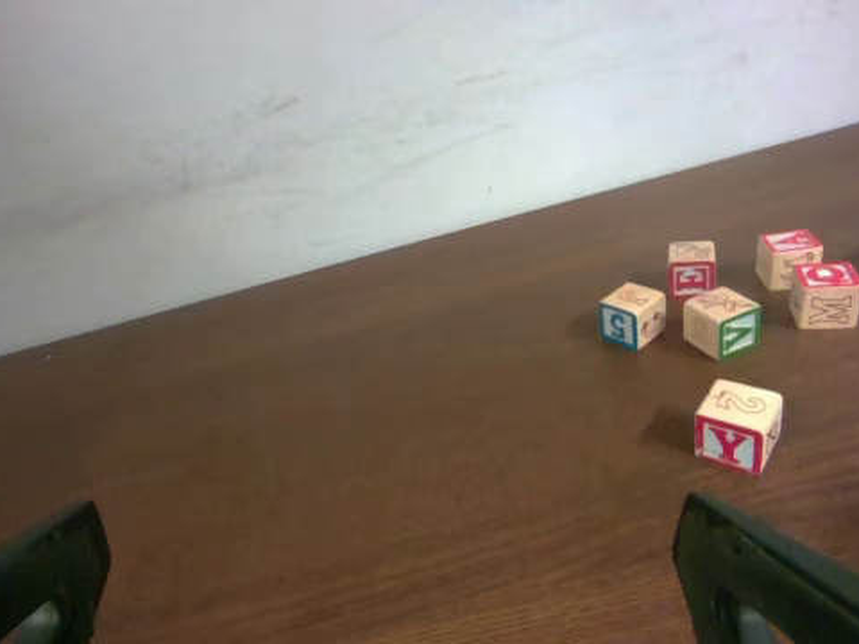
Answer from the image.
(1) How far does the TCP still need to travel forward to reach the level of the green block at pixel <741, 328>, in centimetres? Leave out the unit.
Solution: 24.0
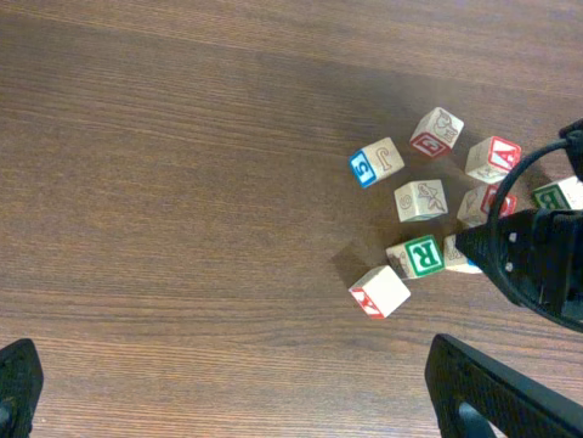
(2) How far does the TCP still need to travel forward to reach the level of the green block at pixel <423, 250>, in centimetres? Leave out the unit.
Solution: 21.5
